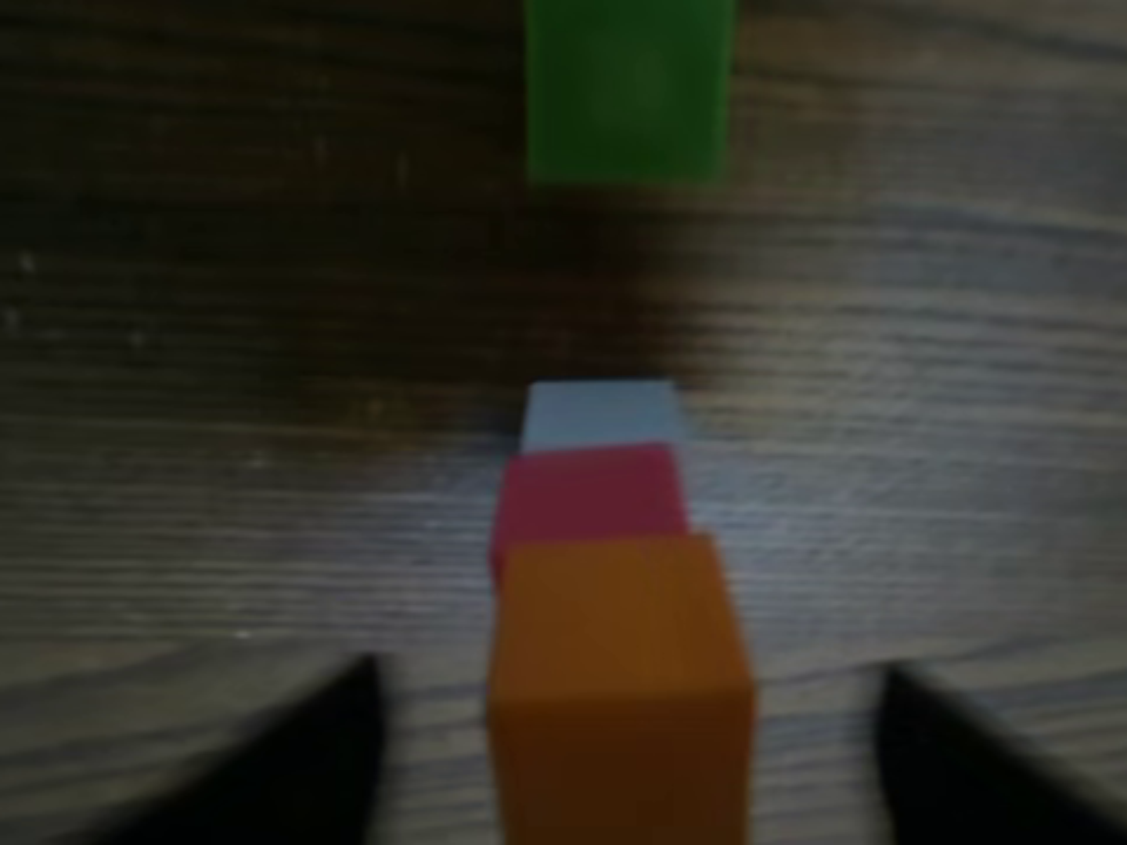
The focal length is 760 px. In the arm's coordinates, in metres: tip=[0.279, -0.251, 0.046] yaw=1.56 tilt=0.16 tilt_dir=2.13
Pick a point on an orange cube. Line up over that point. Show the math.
Orange cube: pixel (613, 634)
Spot straight below the gripper: (621, 705)
Offset right in the picture ≈ -0.001 m
Offset up in the picture ≈ 0.019 m
Picture right, in the arm's axes = (cos(yaw), sin(yaw)) = (cos(1.56), sin(1.56)) = (0.011, 1.000)
Picture up, in the arm's axes = (-sin(yaw), cos(yaw)) = (-1.000, 0.011)
Move = offset right × picture right + offset up × picture up = -0.001 × (0.011, 1.000) + 0.019 × (-1.000, 0.011) = (-0.019, -0.001) m
Goal = tip + move = (0.279, -0.251) + (-0.019, -0.001) = (0.260, -0.252) m
Length of the move = √((-0.019)² + (-0.001)²) = 0.019 m
Lined up before the move (within 0.02 m)? 0.019 < 0.02, so yes
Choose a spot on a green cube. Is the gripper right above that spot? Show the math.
Green cube: pixel (628, 90)
Spot straight below the gripper: (621, 705)
Offset right in the picture ≈ 0.003 m
Offset up in the picture ≈ 0.072 m
Picture right, in the arm's axes = (cos(yaw), sin(yaw)) = (cos(1.56), sin(1.56)) = (0.011, 1.000)
Picture up, in the arm's axes = (-sin(yaw), cos(yaw)) = (-1.000, 0.011)
Move = offset right × picture right + offset up × picture up = 0.003 × (0.011, 1.000) + 0.072 × (-1.000, 0.011) = (-0.072, 0.004) m
Goal = tip + move = (0.279, -0.251) + (-0.072, 0.004) = (0.207, -0.247) m
Length of the move = √((-0.072)² + 0.004²) = 0.072 m
Lined up (within 0.02 m)? 0.072 ≥ 0.02, so no
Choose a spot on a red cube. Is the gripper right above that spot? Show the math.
Red cube: pixel (588, 498)
Spot straight below the gripper: (621, 705)
Offset right in the picture ≈ -0.003 m
Offset up in the picture ≈ 0.021 m
Picture right, in the arm's axes = (cos(yaw), sin(yaw)) = (cos(1.56), sin(1.56)) = (0.011, 1.000)
Picture up, in the arm's axes = (-sin(yaw), cos(yaw)) = (-1.000, 0.011)
Move = offset right × picture right + offset up × picture up = -0.003 × (0.011, 1.000) + 0.021 × (-1.000, 0.011) = (-0.021, -0.003) m
Goal = tip + move = (0.279, -0.251) + (-0.021, -0.003) = (0.258, -0.254) m
Length of the move = √((-0.021)² + (-0.003)²) = 0.021 m
Lined up (within 0.02 m)? 0.021 ≥ 0.02, so no
